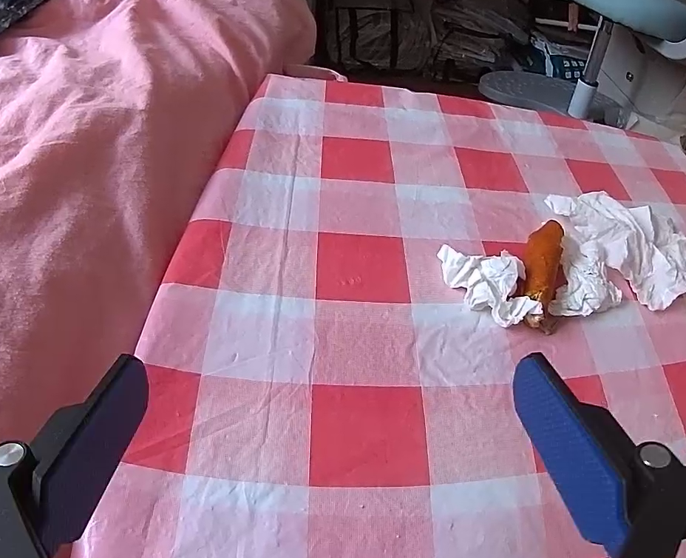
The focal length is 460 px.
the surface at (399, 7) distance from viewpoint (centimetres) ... 124.1
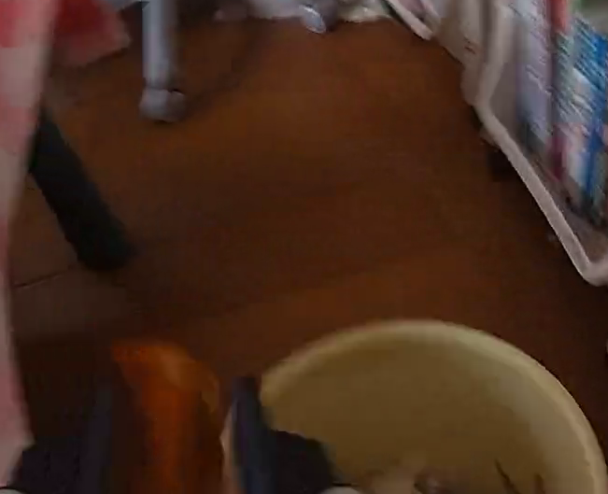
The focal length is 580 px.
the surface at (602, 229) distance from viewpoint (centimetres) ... 54.7
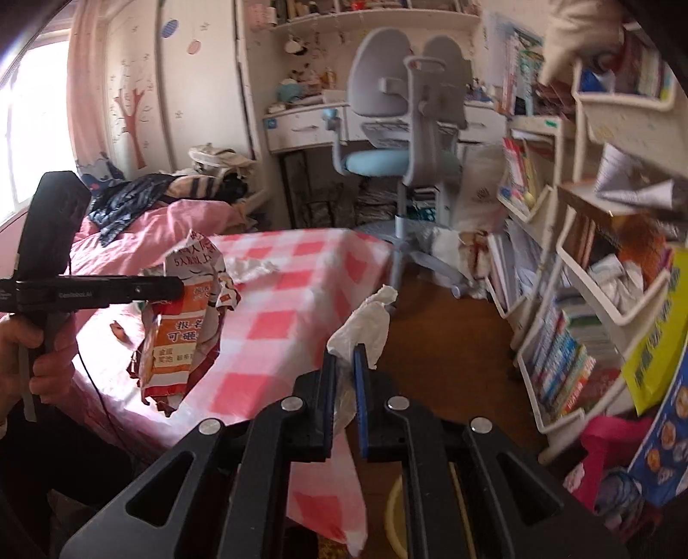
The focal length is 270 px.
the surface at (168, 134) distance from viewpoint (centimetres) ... 114.5
